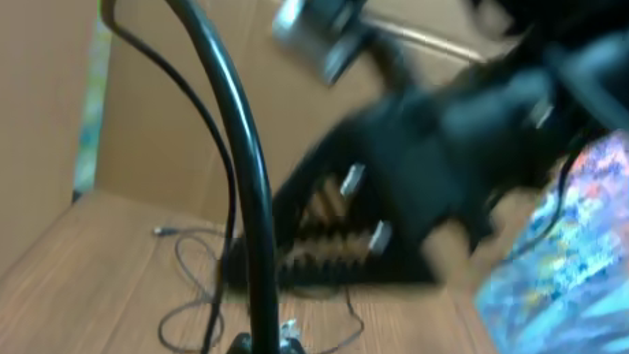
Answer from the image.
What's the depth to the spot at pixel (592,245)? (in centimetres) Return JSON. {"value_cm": 92.4}
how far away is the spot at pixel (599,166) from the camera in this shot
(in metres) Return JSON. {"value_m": 0.851}
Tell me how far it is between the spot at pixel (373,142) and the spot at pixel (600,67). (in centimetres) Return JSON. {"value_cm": 10.3}
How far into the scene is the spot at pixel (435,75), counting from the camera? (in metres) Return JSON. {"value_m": 0.758}
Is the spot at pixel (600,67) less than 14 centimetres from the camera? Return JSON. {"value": false}
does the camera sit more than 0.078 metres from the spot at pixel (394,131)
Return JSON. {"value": true}
